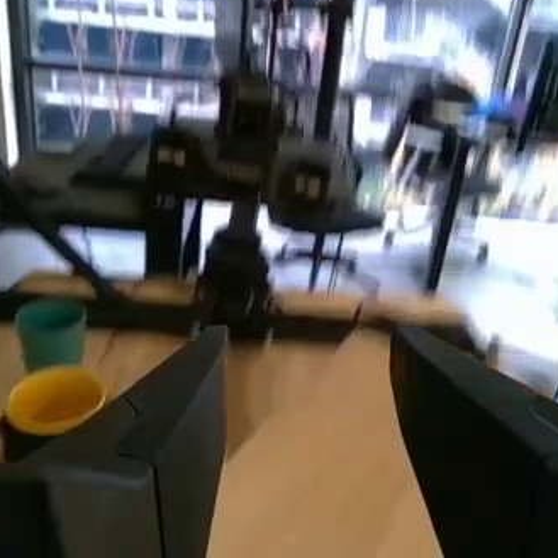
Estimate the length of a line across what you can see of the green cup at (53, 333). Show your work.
Physical size: about 6.9 cm
Endpoints: (20, 339), (83, 328)
Size in pixels = sqrt((83 - 20)^2 + (339 - 328)^2) = 64 px
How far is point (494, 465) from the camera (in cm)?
6.8
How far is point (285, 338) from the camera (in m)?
0.841
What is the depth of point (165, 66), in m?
3.681
